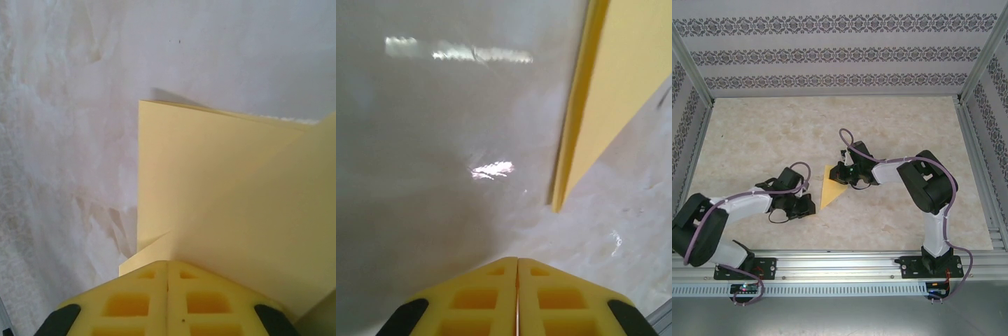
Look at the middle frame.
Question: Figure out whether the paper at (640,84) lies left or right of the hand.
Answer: right

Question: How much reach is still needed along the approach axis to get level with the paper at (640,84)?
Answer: around 0.045 metres

